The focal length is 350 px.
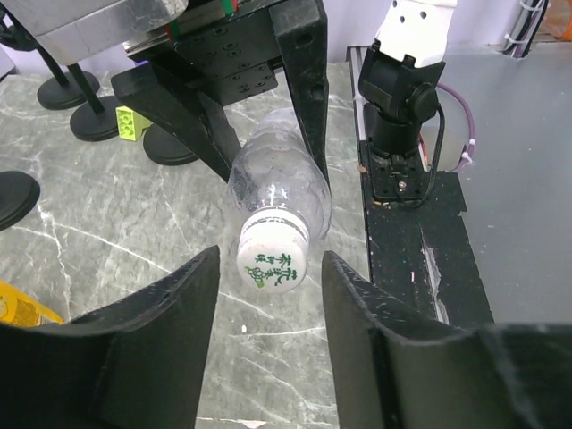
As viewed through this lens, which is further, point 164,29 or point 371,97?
point 371,97

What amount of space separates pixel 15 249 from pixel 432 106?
546 millimetres

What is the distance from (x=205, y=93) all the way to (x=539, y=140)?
0.507 metres

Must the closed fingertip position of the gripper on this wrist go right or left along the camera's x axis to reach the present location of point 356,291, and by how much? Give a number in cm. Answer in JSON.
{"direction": "right", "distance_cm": 2.6}

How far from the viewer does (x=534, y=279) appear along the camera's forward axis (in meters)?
0.369

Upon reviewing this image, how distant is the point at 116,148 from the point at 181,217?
0.638ft

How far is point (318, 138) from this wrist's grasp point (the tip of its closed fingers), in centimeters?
7.6

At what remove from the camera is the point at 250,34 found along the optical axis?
0.487ft

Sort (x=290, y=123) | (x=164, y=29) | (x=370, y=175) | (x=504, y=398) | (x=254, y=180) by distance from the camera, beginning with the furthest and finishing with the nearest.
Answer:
(x=370, y=175) > (x=290, y=123) > (x=254, y=180) > (x=164, y=29) > (x=504, y=398)

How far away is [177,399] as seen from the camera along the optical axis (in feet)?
0.301

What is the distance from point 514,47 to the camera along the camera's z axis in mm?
624

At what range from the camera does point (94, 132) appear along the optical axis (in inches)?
22.10

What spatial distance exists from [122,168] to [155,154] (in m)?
0.055

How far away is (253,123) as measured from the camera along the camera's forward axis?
0.567m

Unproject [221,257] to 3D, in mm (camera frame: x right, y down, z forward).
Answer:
(-76, 49, 418)

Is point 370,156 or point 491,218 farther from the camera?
point 370,156

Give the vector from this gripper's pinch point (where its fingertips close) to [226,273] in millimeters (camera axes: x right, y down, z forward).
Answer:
(-61, 48, 255)

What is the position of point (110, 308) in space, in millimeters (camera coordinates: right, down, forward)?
(-43, 22, 85)

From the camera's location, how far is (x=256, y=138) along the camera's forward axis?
20.0 cm

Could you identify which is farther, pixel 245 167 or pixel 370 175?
pixel 370 175

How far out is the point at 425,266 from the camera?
1.276ft

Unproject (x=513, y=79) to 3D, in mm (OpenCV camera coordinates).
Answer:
(387, -233, 586)

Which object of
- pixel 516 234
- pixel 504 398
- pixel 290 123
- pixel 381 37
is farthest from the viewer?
pixel 516 234

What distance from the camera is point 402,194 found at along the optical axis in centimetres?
44.2

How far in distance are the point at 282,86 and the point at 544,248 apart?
1.524ft

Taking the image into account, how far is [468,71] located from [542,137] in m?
0.184

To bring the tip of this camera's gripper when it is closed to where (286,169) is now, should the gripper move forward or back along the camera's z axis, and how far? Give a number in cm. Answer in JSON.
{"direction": "forward", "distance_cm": 2.5}
